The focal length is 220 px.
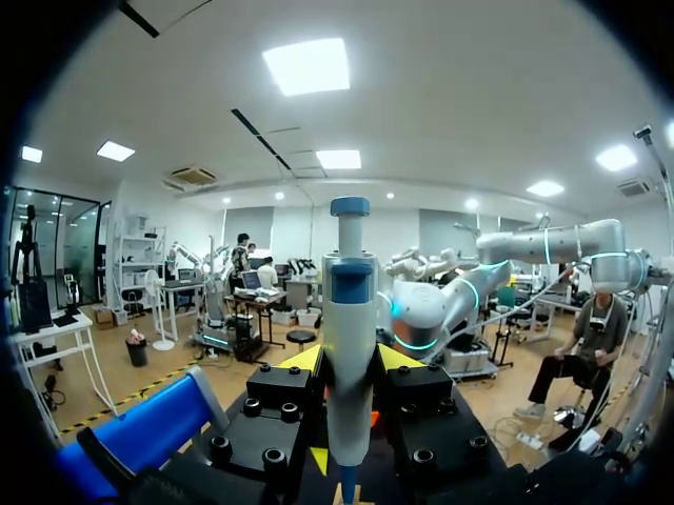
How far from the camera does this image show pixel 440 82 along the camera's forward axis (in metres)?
1.252

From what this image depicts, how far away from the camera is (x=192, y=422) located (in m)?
0.170

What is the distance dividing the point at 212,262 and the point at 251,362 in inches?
57.13

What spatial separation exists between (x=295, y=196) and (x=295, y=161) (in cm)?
157.0

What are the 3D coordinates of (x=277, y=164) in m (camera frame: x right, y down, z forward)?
(-1.093, -1.547, 3.134)

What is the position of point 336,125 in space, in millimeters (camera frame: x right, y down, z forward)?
(-121, -1521, 2128)

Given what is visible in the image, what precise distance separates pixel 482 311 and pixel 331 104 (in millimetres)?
2751

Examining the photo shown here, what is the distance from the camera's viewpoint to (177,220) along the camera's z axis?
4.115m

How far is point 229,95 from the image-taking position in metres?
1.370

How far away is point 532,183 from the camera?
8.865 ft

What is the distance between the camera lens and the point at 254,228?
5.275m

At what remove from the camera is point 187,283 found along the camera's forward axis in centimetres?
268.5

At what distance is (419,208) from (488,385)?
4.361 m

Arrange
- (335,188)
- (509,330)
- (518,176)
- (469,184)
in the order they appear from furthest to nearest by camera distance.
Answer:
(335,188), (469,184), (518,176), (509,330)

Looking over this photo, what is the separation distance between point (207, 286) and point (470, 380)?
325.3 centimetres

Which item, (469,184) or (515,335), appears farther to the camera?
(469,184)

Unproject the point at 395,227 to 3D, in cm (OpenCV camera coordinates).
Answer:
(114.1, -84.9, 519.5)

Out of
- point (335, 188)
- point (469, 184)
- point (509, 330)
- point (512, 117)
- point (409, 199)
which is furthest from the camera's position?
point (409, 199)

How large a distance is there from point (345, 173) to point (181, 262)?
4216 millimetres

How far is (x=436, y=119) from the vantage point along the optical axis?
1819mm

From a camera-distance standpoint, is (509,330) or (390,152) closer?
(509,330)

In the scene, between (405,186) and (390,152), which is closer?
(390,152)

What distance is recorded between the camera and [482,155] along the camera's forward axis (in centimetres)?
233.2
